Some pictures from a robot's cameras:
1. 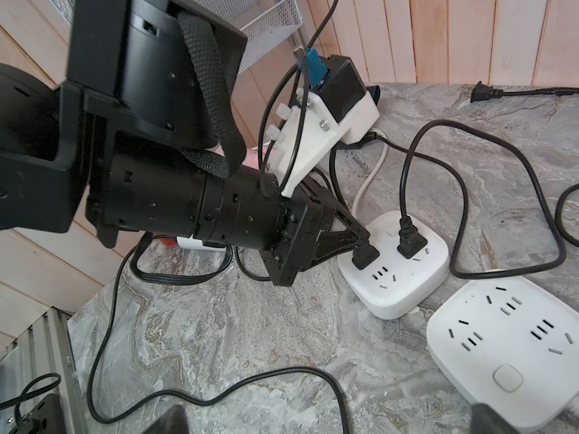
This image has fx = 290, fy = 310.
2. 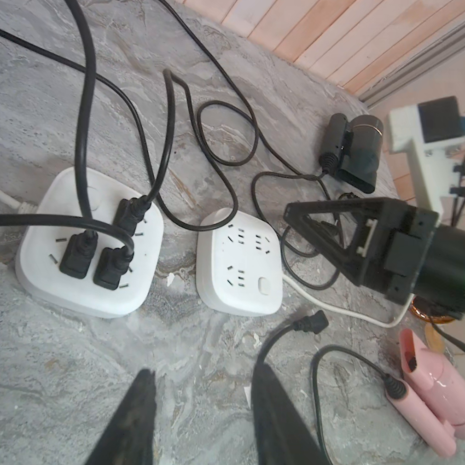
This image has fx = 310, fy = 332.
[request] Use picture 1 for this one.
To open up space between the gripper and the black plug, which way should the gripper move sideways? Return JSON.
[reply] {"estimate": "left"}
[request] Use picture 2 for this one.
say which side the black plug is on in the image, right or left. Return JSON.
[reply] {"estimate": "left"}
